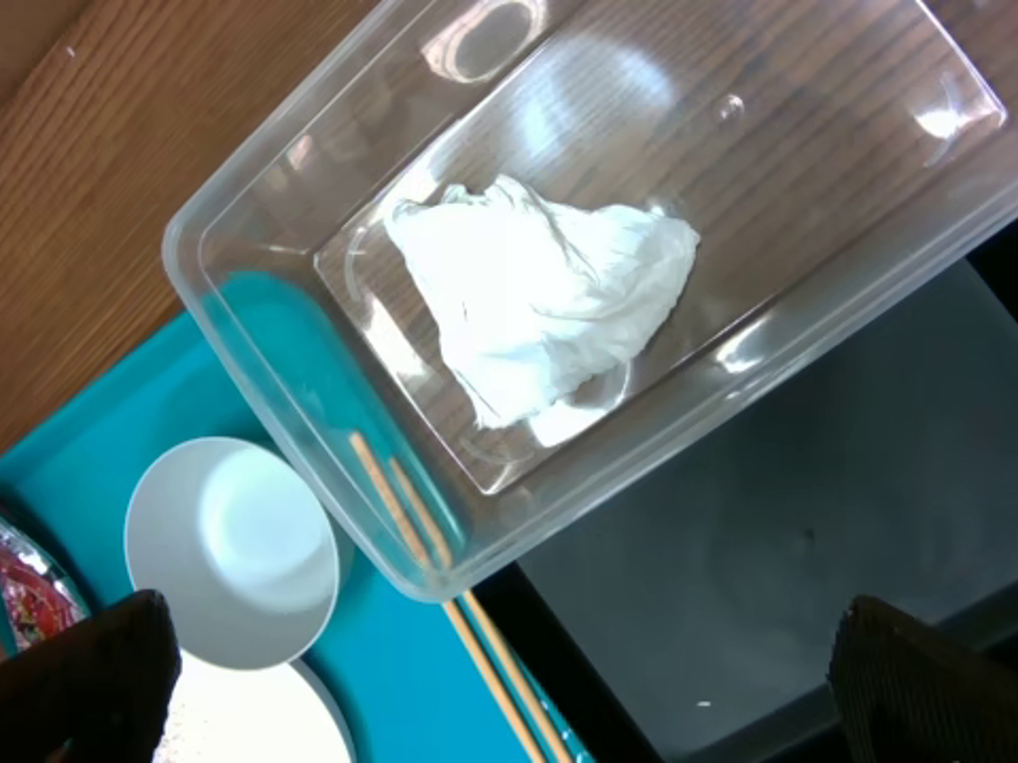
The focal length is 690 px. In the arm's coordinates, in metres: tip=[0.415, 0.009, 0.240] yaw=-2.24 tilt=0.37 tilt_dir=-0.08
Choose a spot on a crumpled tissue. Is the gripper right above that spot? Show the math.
Crumpled tissue: at (539, 297)
Going straight down, the gripper lands at: (610, 391)
Error right in the image: about -0.030 m
Error up in the image: about 0.045 m
Image right, in the arm's axes = (cos(yaw), sin(yaw)) = (cos(-2.24), sin(-2.24)) = (-0.620, -0.784)
Image up, in the arm's axes = (-sin(yaw), cos(yaw)) = (0.784, -0.620)
Move = error right * image right + error up * image up = -0.030 * (-0.620, -0.784) + 0.045 * (0.784, -0.620) = (0.054, -0.004) m
New position = tip + move = (0.415, 0.009) + (0.054, -0.004) = (0.469, 0.005) m
Distance to move = sqrt(0.054^2 + (-0.004)^2) = 0.054 m
Lined up (within 0.02 m)? 0.054 >= 0.02, so no
